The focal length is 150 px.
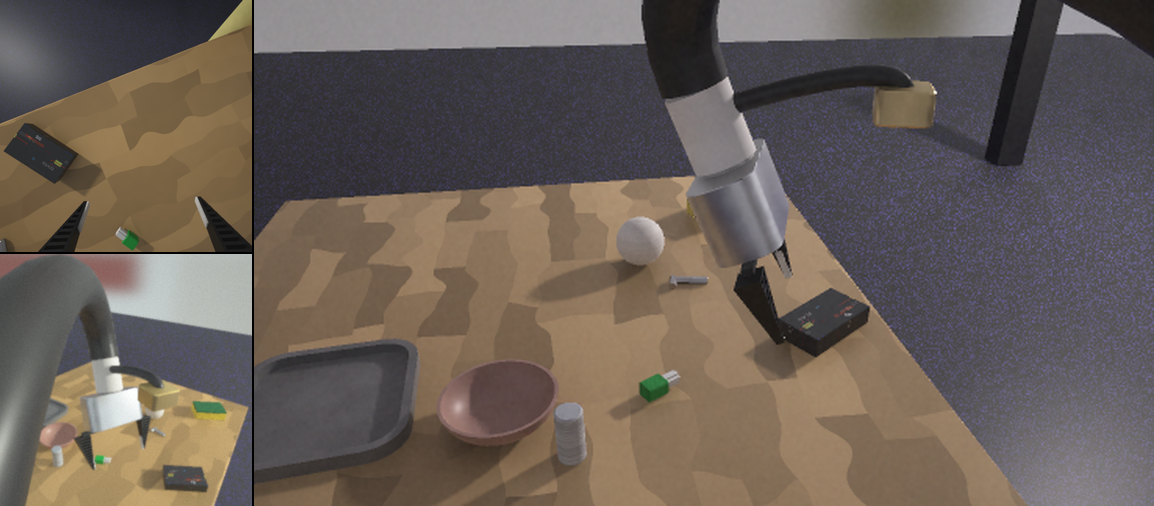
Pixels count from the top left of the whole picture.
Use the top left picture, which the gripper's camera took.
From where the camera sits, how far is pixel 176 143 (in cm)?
25.7

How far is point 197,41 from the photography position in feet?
3.049

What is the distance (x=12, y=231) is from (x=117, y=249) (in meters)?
0.168

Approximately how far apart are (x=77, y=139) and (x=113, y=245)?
0.602 ft

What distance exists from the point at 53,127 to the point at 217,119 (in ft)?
0.926

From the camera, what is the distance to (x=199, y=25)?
3.062 feet

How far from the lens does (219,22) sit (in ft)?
3.050

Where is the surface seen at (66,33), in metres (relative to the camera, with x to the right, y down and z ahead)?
(-0.349, -0.550, 0.958)

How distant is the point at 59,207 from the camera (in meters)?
0.260

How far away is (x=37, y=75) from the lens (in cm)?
95.2

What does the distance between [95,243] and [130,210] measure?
0.076 metres

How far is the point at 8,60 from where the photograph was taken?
961 millimetres

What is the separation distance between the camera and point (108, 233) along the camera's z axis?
0.837ft

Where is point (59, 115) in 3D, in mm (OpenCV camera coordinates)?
(-107, -17, 266)
